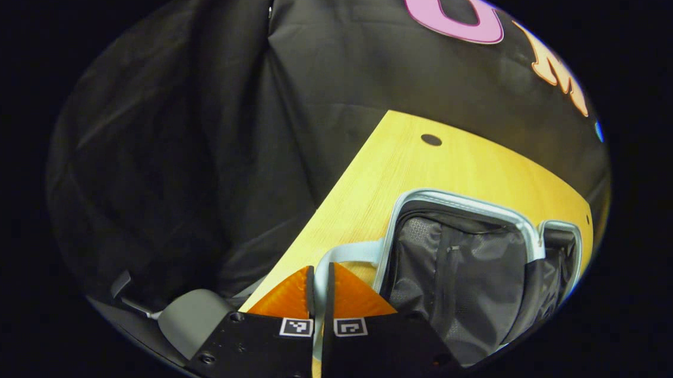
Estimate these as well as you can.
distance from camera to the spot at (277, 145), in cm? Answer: 58.3
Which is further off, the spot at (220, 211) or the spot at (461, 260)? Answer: spot at (220, 211)
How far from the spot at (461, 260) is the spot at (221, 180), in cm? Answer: 59.2
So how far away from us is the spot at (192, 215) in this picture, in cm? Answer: 43.8
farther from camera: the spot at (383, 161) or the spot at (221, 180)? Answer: spot at (221, 180)
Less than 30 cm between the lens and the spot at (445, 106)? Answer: no
